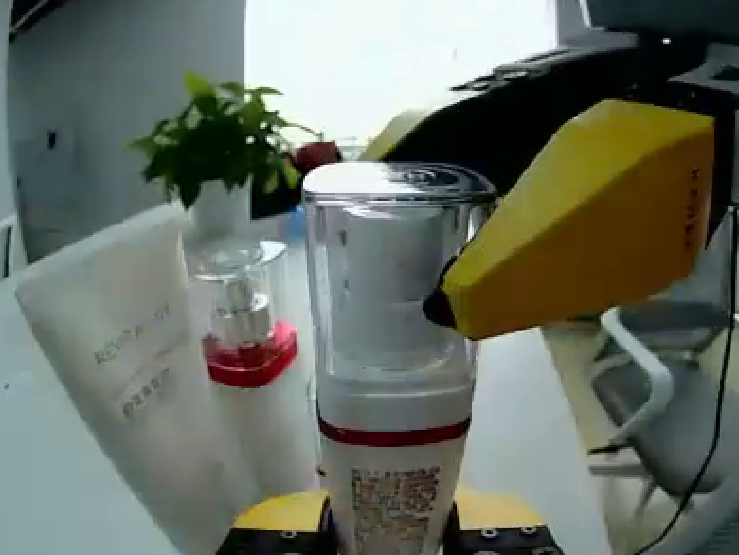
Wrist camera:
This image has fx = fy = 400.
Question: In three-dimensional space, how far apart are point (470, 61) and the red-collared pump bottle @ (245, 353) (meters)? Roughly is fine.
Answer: 2.22 m

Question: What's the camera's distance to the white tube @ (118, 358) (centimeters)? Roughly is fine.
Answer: 9 cm

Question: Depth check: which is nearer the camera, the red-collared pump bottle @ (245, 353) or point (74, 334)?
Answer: point (74, 334)

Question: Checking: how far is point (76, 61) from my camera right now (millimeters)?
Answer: 1960 mm

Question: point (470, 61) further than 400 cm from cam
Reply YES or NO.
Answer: NO

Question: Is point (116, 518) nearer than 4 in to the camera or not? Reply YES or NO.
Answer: NO

